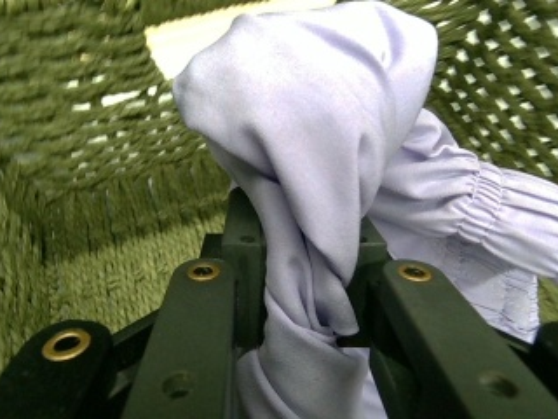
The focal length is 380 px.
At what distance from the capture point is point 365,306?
0.287 ft

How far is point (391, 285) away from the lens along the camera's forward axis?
0.074 m

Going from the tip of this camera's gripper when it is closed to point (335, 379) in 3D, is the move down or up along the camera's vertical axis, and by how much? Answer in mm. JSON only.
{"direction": "down", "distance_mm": 37}

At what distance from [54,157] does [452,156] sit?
176 millimetres

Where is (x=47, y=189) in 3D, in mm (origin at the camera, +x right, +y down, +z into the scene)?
(-126, -11, 200)

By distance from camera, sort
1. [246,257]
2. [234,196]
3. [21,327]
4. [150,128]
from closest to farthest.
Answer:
[246,257] → [234,196] → [21,327] → [150,128]

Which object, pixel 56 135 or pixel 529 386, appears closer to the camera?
pixel 529 386

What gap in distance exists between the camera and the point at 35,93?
0.147 m

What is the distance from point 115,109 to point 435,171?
0.137 metres

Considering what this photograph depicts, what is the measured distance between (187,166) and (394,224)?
145 millimetres

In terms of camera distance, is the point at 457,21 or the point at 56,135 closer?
the point at 56,135

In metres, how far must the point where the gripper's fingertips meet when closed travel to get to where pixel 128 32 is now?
0.096

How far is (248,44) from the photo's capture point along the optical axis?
86 millimetres

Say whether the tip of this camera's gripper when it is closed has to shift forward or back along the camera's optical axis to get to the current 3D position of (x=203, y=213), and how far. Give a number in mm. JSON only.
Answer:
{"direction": "forward", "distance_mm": 102}

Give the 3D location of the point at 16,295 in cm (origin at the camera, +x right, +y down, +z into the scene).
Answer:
(-11.1, 3.7, 15.4)

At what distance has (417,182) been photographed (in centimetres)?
10.1

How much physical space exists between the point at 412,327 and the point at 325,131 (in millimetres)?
42

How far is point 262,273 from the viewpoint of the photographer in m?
0.085

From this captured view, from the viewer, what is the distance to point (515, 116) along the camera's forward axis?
196 millimetres

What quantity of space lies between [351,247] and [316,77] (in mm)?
38

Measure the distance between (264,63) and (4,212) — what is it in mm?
140

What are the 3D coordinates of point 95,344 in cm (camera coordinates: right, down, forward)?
(-2.9, 2.1, 5.8)

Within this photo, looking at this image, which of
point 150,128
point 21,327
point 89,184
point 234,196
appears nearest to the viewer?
point 234,196

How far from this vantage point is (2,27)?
123mm

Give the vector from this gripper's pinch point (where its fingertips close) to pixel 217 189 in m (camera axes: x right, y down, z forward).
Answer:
(-0.041, -0.014, 0.110)

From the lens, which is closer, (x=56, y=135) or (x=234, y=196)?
(x=234, y=196)

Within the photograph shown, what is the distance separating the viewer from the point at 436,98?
9.66 inches
